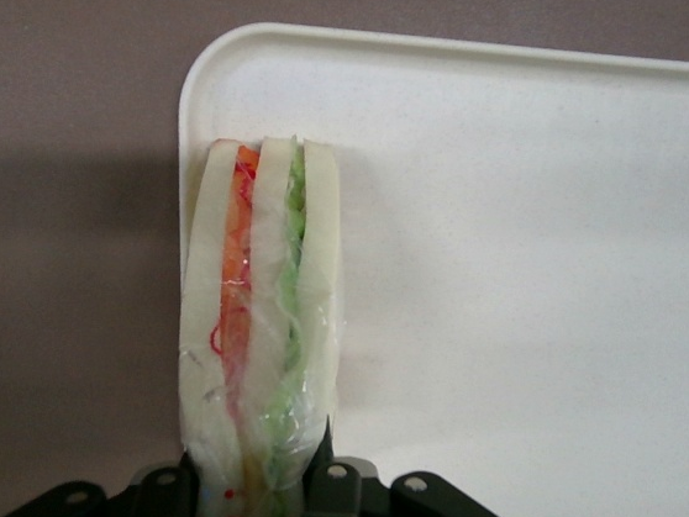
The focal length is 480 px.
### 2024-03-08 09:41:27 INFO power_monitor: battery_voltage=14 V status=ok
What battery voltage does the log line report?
The log line reports a battery voltage of 14 V.

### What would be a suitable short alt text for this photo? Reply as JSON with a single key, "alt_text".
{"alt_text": "A wrapped sandwich held by a black gripper over a pale tray"}

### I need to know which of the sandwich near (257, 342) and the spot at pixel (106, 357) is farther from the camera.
spot at pixel (106, 357)

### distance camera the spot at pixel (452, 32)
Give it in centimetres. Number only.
19.2

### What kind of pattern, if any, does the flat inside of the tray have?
Mostly plain, no bold pattern

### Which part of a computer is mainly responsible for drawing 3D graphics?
The graphics card (GPU)

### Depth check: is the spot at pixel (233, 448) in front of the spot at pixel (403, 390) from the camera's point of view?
Yes.

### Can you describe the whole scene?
A black gripper holds a sandwich in clear wrapping at the left side of a pale, round-cornered tray. The sandwich has white bread with layers of orange-red and green filling. The rest of the tray in view is empty, and it sits on a brownish-grey surface.

